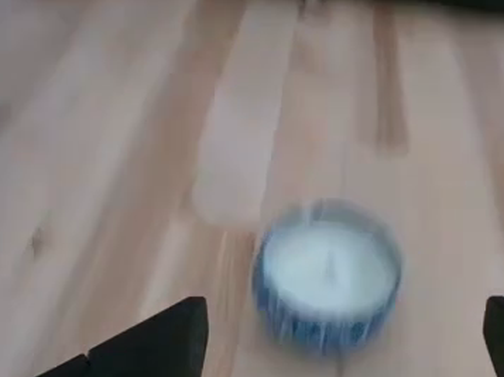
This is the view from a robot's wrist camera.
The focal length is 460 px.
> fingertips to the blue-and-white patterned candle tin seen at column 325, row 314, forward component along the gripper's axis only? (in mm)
77 millimetres
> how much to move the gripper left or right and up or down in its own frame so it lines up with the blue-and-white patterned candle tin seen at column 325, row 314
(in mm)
left by 3 millimetres; down by 41 millimetres
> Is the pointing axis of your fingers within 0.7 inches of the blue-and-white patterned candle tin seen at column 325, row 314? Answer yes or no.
no
